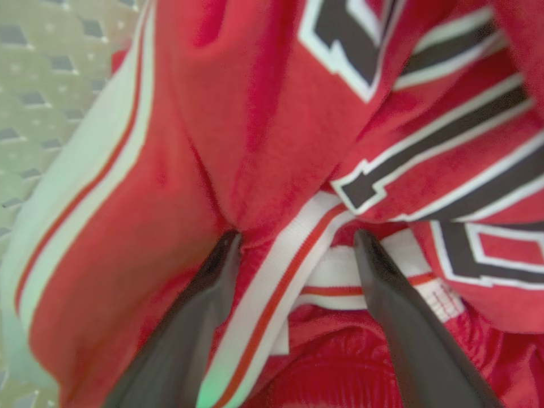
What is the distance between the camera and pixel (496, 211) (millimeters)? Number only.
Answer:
62
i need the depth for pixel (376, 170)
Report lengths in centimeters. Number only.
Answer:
7
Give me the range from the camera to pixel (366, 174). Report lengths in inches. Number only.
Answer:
3
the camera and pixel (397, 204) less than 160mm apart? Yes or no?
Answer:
Yes.
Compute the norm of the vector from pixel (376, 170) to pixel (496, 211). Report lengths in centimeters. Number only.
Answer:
3
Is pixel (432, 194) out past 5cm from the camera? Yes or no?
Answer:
Yes.
